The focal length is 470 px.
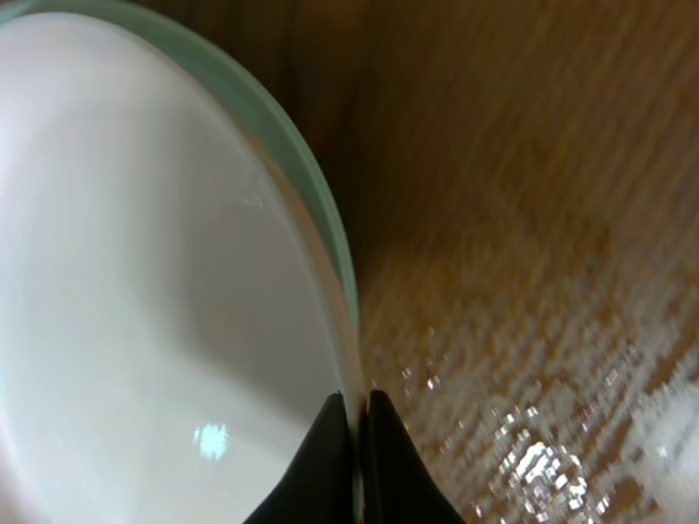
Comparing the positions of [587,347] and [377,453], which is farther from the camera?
[587,347]

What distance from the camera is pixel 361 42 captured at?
0.141 meters

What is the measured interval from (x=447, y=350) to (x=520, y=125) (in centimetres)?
7.0

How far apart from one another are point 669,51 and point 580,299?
6.8cm

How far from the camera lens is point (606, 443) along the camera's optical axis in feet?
0.454

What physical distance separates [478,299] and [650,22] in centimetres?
8.5

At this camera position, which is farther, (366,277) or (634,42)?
(366,277)

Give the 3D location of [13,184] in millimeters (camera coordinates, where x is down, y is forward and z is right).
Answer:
(-26, 154, -110)

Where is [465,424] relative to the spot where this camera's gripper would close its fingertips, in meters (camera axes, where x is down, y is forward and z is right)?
(0.017, 0.056, 0.037)

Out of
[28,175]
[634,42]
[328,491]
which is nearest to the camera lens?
[328,491]

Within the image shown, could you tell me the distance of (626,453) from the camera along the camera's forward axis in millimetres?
137

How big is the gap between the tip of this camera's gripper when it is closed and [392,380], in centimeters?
6.2

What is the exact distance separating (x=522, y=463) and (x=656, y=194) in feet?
0.291

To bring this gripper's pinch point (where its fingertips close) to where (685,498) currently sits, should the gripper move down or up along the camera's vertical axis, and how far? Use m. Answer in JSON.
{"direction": "down", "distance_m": 0.034}

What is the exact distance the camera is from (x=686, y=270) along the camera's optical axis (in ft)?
0.411

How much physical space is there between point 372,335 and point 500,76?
0.284 ft

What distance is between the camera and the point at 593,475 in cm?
14.1

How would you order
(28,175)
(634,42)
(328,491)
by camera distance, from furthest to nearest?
(28,175) > (634,42) > (328,491)

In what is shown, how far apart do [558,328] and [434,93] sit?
0.253 feet

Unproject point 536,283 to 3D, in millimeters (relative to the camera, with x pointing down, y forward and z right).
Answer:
(6, 137, 54)

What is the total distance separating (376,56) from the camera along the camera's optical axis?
14.0 cm

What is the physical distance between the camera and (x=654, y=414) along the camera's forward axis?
0.437ft

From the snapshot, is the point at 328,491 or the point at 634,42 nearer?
the point at 328,491

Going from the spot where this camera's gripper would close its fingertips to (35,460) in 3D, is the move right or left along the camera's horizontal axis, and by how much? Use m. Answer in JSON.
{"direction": "left", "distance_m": 0.111}

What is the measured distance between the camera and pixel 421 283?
0.147m

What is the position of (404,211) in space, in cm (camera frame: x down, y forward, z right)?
(-1.5, 14.5, 1.7)

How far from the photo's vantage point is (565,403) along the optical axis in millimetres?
140
